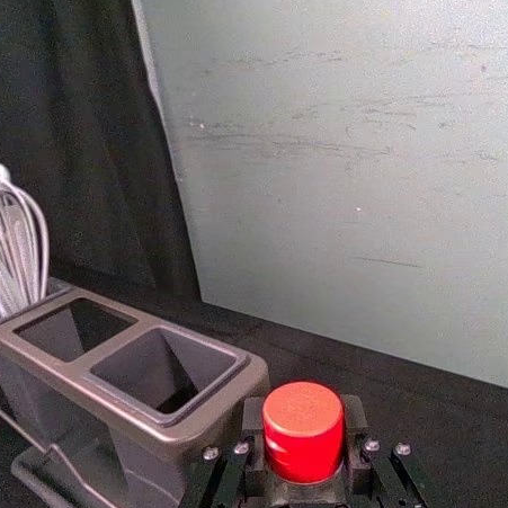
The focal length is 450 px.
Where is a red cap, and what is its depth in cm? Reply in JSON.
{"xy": [303, 422], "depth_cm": 13.7}
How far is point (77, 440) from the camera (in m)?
0.330
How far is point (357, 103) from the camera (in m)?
0.672
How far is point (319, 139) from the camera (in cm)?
73.1
